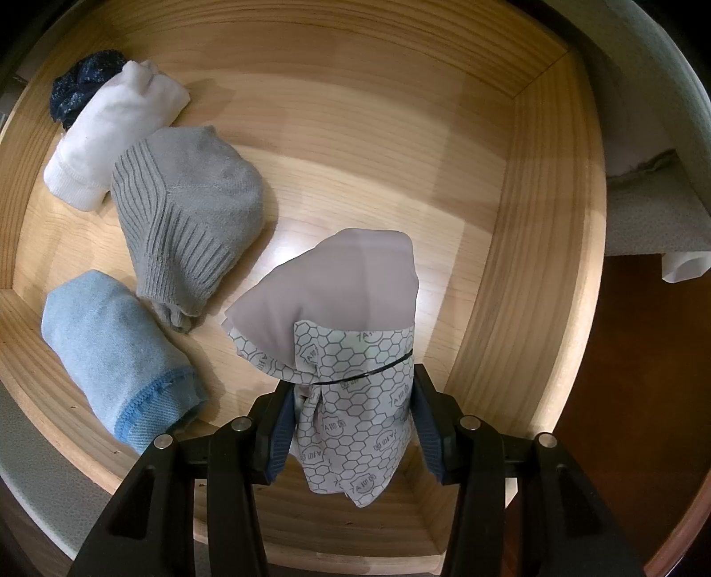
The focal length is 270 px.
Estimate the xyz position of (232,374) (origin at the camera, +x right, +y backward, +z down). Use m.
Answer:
(-0.064, -0.134, 0.040)

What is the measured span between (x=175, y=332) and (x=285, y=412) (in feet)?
0.293

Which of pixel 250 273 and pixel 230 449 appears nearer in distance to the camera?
pixel 230 449

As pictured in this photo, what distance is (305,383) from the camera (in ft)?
0.295

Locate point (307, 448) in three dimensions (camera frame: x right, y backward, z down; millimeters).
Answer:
(-17, -95, 58)

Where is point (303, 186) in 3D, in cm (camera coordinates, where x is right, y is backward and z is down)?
(-2.3, -12.6, -5.7)

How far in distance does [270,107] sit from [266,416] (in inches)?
6.06

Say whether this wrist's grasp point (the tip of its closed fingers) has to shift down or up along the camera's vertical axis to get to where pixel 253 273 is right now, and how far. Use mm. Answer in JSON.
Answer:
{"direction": "up", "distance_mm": 50}

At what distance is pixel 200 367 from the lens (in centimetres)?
13.2

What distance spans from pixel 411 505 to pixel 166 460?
5.58 inches

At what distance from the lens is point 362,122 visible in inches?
4.99

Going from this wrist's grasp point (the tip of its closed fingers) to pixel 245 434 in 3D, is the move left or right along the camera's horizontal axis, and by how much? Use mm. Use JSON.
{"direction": "left", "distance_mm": 32}

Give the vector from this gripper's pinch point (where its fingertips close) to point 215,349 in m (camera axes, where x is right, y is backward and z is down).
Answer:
(-0.073, -0.002, -0.010)

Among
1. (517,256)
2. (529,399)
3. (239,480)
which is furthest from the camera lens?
(517,256)

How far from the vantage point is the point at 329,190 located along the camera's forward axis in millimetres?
127

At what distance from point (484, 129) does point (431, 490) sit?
224mm

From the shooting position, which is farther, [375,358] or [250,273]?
[250,273]

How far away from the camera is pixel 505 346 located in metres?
0.112

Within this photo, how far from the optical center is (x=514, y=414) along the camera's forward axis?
9.0 cm

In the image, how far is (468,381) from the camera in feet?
0.431

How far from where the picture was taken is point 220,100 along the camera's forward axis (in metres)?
0.117

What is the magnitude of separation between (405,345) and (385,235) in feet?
0.127

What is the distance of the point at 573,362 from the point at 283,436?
4.24 inches

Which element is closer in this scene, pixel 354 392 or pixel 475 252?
pixel 354 392

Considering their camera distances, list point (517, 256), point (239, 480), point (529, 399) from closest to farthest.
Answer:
point (239, 480) → point (529, 399) → point (517, 256)

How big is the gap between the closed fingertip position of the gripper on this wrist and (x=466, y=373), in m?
0.062

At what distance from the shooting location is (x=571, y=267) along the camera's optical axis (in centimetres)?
8.3
